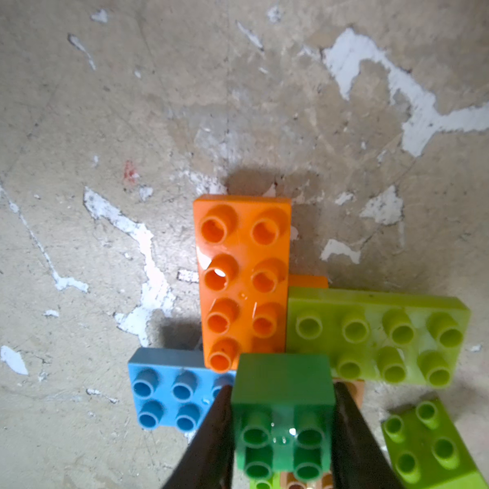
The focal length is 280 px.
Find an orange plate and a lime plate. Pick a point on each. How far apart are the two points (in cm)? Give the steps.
Orange plate: at (243, 278), depth: about 9.4 cm
Lime plate: at (377, 333), depth: about 10.0 cm
Gap in the image plane: about 5.1 cm
Depth gap = 10.0 - 9.4 = 0.6 cm
Total distance = sqrt(gap in the image plane^2 + depth gap^2) = sqrt(5.1^2 + 0.6^2) = 5.1 cm
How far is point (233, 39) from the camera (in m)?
0.090
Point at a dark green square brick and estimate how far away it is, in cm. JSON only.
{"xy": [283, 406], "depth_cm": 8.2}
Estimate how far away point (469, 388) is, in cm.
12.9
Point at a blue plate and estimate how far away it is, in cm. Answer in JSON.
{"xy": [168, 393], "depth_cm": 11.5}
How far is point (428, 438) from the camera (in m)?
0.119
